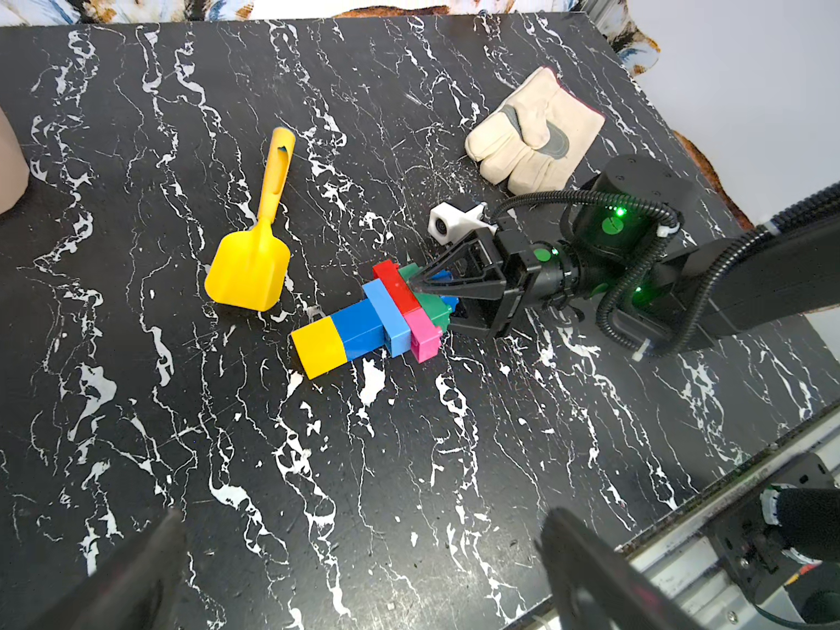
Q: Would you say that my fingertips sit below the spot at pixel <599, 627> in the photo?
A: No.
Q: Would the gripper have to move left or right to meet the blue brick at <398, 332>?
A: The blue brick at <398, 332>? right.
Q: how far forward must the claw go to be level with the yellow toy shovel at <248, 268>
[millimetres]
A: It's 263 mm.
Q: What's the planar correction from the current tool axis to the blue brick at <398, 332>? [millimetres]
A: Go 28 mm right and 63 mm down.
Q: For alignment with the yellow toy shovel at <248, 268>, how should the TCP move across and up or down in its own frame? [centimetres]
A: Shift 10.9 cm left and 2.4 cm down.
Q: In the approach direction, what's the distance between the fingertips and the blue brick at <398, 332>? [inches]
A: Roughly 8.6 in ahead of the tips.
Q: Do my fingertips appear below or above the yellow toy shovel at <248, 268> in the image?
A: In the image, the fingertips are below the yellow toy shovel at <248, 268>.
